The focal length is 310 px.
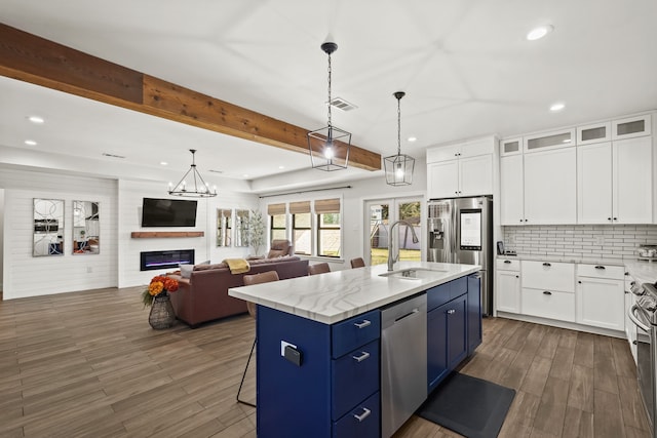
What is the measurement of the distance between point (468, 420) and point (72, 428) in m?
2.73

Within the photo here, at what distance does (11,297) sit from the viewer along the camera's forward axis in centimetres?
586

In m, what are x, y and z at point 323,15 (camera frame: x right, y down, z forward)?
(-0.03, -1.35, 2.06)

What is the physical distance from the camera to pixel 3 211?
628 cm

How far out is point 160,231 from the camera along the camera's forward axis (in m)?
7.58

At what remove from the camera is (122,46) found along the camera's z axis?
242cm

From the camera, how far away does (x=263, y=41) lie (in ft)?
7.70

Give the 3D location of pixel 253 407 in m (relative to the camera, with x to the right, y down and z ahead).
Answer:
(-0.57, 1.43, 2.35)

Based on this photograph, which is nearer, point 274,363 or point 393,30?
point 274,363

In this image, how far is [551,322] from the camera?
419 centimetres

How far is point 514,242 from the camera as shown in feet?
15.9

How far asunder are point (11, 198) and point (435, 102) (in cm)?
765

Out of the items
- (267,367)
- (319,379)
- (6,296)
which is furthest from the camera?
(6,296)

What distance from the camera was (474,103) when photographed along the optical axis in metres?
3.47

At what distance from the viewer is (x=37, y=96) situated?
10.7ft

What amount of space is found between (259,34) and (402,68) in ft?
4.09

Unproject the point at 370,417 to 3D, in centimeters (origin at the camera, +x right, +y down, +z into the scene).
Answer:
(23, 109, 170)

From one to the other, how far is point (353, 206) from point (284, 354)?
589cm

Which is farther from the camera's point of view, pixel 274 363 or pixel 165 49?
pixel 165 49

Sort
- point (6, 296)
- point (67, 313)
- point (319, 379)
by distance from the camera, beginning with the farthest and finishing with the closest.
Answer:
point (6, 296) → point (67, 313) → point (319, 379)

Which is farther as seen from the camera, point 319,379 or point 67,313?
point 67,313

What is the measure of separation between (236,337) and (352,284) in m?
2.23

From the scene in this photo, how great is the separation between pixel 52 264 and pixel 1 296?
3.14 ft
